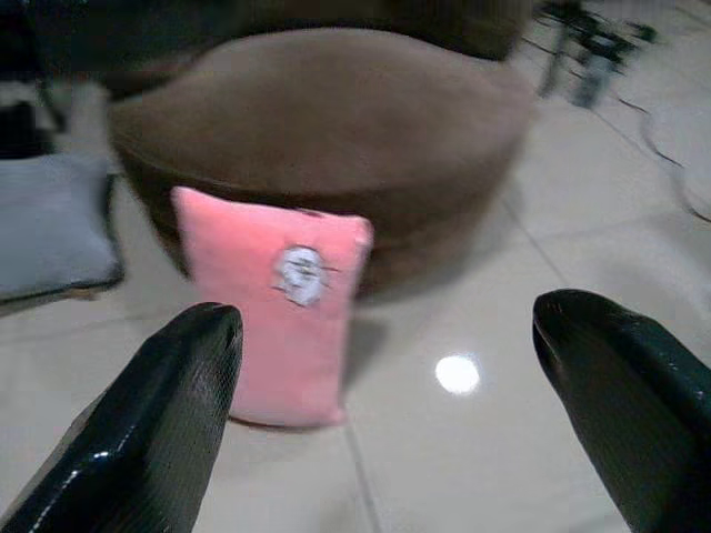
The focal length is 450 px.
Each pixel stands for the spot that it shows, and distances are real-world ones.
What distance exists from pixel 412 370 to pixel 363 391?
101mm

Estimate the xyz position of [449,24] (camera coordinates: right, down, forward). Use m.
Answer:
(0.188, -0.470, 0.886)

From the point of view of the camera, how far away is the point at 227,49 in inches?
32.28

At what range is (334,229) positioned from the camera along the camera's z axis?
1.808 ft

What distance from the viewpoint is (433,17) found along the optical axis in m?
0.88

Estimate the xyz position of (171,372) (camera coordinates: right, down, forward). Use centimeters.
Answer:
(-2.8, 1.7, 7.0)

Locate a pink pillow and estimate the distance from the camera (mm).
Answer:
[279,299], 577 mm

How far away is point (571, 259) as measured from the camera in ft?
3.41

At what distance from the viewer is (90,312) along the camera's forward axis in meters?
0.90

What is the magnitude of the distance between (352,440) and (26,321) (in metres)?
0.68

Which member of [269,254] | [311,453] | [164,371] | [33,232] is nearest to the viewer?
[164,371]

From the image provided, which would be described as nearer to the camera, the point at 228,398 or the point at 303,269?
the point at 228,398

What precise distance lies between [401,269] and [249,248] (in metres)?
0.38

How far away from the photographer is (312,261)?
0.55 m

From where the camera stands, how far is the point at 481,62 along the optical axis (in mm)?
905

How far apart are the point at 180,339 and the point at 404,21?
980mm

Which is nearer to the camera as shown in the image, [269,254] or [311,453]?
[269,254]

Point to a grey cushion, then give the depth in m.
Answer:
(51,221), 0.987 m

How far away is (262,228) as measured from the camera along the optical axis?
1.793 ft
